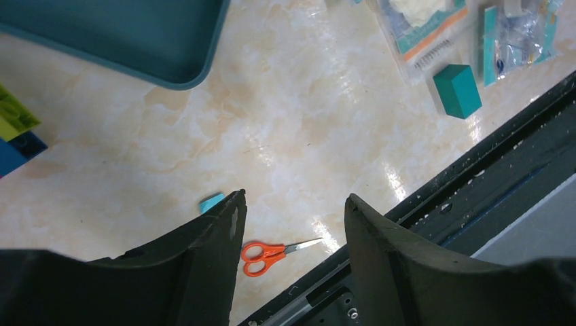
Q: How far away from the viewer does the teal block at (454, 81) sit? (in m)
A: 0.285 m.
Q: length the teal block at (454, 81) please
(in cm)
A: 5.6 cm.
